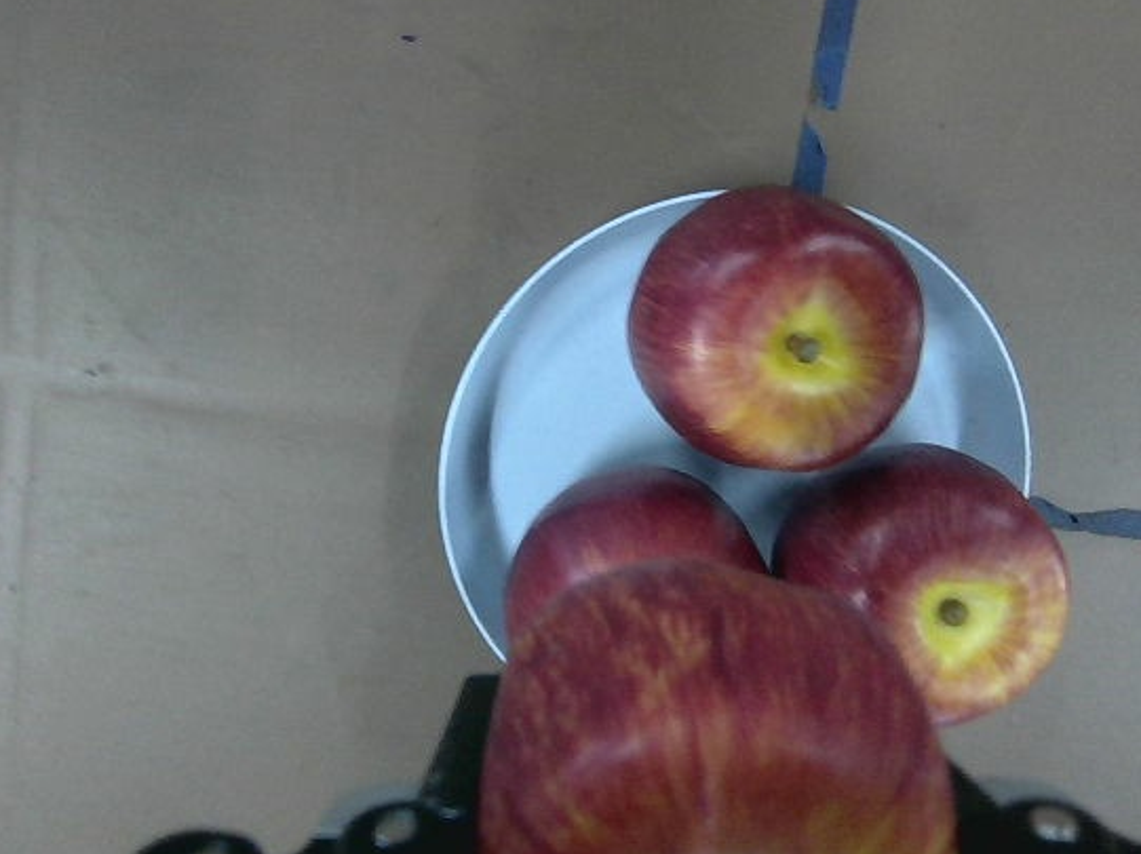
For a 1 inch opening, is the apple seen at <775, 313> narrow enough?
No

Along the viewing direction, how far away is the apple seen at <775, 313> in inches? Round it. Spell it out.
Nine inches

